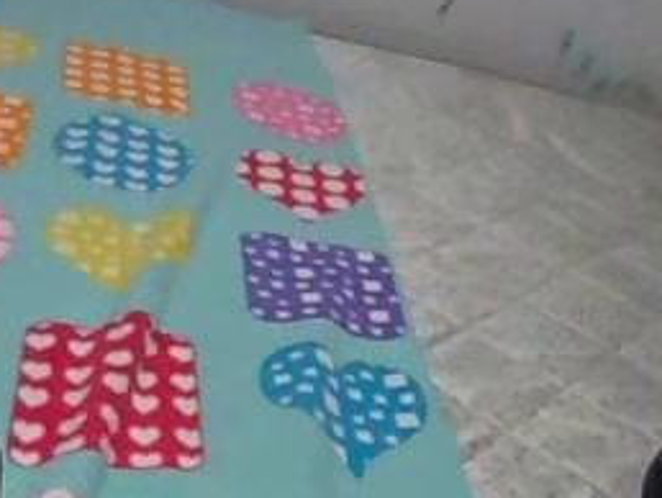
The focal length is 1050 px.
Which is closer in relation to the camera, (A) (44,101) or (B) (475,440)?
(B) (475,440)

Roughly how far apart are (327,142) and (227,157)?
140 mm

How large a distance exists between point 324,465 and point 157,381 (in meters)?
0.122

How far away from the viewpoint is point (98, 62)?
107.9cm

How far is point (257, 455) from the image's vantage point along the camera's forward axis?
2.085 ft

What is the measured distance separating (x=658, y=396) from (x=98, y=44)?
659 mm

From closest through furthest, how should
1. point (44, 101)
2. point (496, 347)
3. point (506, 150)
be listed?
point (496, 347), point (44, 101), point (506, 150)

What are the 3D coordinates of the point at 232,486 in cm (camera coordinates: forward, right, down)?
(60.6, -5.8, 14.0)

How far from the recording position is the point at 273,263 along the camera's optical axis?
84.6cm

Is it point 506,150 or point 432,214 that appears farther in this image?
point 506,150

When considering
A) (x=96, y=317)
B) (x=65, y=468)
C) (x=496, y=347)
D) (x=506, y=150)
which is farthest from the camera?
(x=506, y=150)

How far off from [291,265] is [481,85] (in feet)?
2.076

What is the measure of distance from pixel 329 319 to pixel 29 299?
226 mm

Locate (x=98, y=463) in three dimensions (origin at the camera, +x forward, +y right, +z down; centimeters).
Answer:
(58.2, -13.3, 12.2)

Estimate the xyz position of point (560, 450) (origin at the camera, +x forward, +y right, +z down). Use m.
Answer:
(0.750, 0.164, 0.145)

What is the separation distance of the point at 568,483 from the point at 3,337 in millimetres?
392

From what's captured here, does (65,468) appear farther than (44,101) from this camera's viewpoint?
No

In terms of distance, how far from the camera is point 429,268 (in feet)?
3.052

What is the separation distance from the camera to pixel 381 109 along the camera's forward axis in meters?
1.225

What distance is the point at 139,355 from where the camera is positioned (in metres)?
0.686

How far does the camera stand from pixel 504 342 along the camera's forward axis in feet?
2.813

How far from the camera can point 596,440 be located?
773 mm

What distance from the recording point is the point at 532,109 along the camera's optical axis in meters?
1.388
